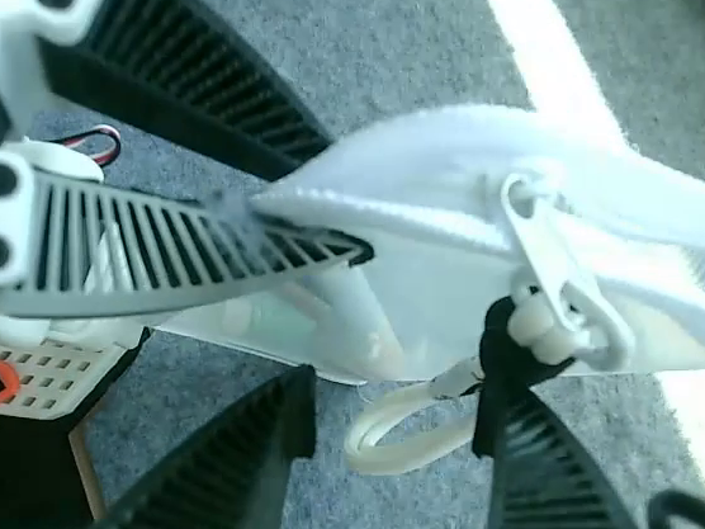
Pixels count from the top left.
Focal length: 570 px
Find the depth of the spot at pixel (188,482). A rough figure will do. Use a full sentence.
The range from the camera to the spot at pixel (188,482) is 9 cm.
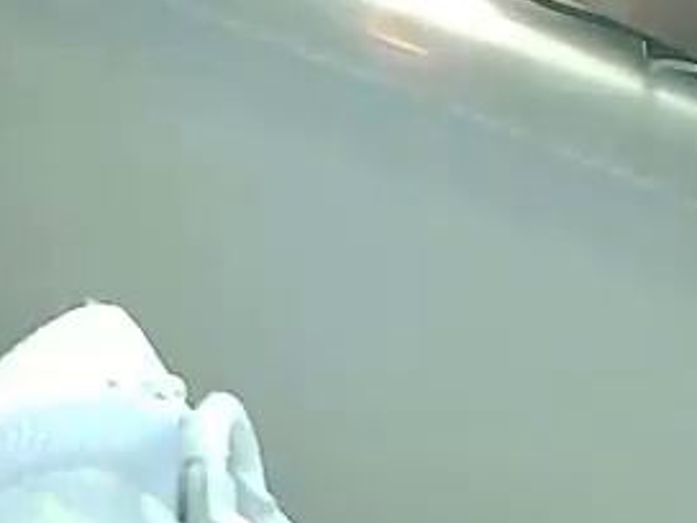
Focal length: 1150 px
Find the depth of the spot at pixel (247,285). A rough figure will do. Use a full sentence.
The range from the camera to the spot at pixel (247,285) is 43 cm.
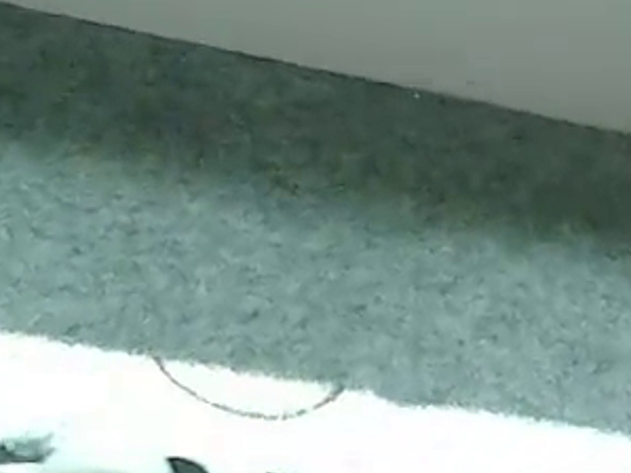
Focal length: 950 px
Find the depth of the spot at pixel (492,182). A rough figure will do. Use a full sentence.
The range from the camera to the spot at pixel (492,182) is 46 cm.
